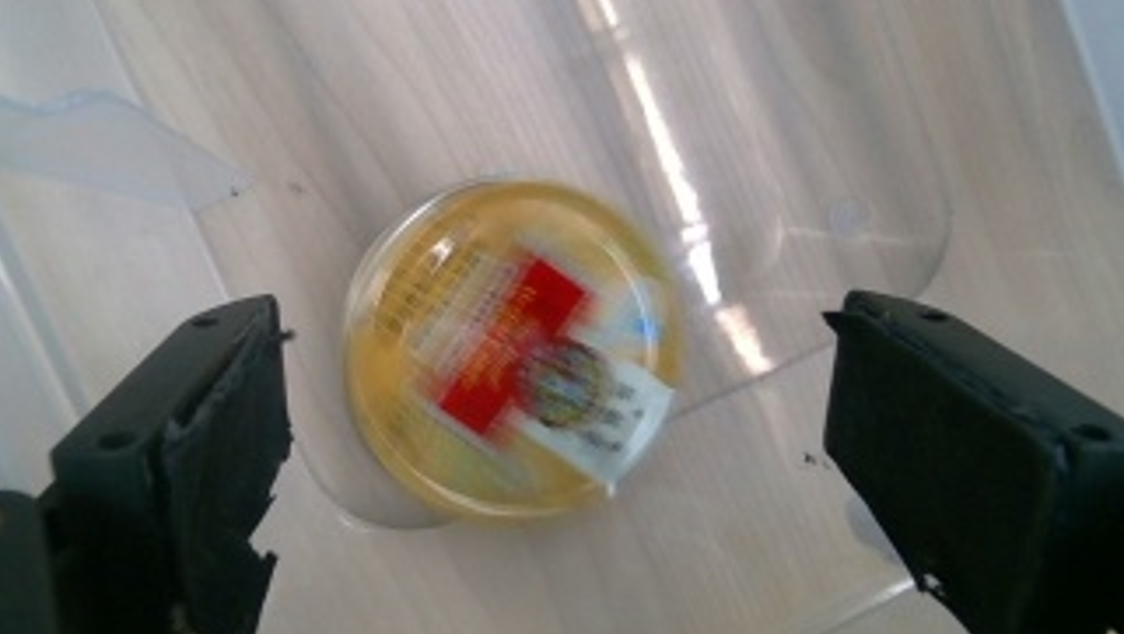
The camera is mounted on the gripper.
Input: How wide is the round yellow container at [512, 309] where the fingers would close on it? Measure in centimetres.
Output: Approx. 7.5cm.
